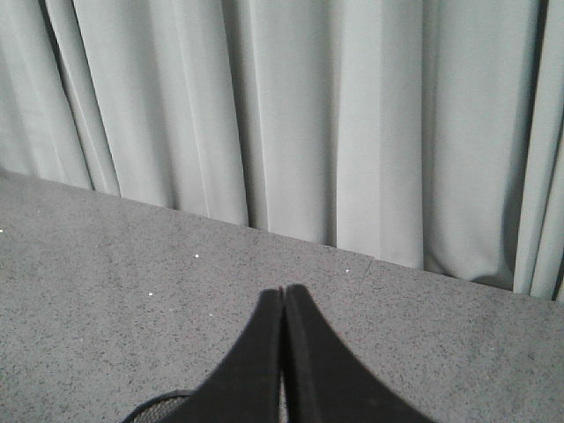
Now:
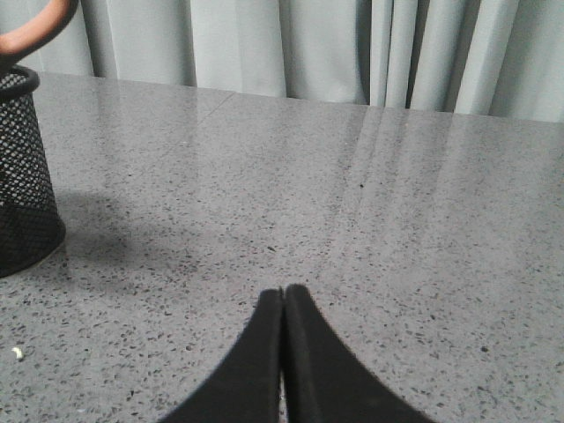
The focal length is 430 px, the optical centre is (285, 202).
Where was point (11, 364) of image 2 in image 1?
out of view
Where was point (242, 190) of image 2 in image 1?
out of view
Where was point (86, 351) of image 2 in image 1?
out of view
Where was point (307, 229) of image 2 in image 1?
out of view
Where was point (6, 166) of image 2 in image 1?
out of view
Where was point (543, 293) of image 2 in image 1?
out of view
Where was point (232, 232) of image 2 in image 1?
out of view
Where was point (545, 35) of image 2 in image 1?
out of view
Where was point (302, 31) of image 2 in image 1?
[444, 208]
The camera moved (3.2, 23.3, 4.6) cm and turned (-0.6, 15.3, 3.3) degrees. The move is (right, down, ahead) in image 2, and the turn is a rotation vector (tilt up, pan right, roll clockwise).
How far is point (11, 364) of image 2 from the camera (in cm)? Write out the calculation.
In image 1: out of view, so can't triangulate
Estimated depth: about 18.5 cm
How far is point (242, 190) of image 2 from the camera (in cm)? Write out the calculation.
In image 1: out of view, so can't triangulate
Estimated depth: about 34.2 cm
